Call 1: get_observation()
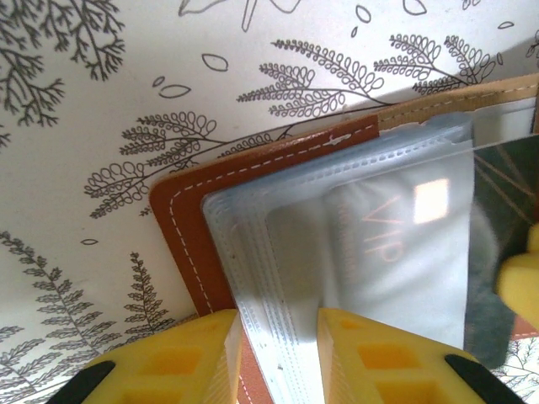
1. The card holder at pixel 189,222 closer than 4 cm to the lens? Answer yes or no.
no
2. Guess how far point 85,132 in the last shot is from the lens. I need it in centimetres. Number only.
6.6
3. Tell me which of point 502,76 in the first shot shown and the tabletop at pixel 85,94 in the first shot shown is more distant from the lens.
point 502,76 in the first shot shown
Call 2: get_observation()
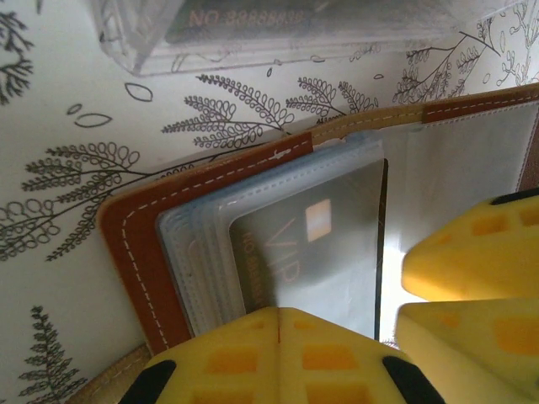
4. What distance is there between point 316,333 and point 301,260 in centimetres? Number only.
2.4
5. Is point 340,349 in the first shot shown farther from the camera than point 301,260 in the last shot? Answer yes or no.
no
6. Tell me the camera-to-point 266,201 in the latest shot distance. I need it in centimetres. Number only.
8.0
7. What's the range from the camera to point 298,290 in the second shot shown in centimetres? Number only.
9.7
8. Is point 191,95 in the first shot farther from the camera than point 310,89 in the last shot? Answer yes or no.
no
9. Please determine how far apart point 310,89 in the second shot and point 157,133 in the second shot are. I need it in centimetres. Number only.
4.4
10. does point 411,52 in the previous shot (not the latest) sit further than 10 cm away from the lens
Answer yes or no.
no
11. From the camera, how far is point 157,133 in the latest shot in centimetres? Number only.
6.9
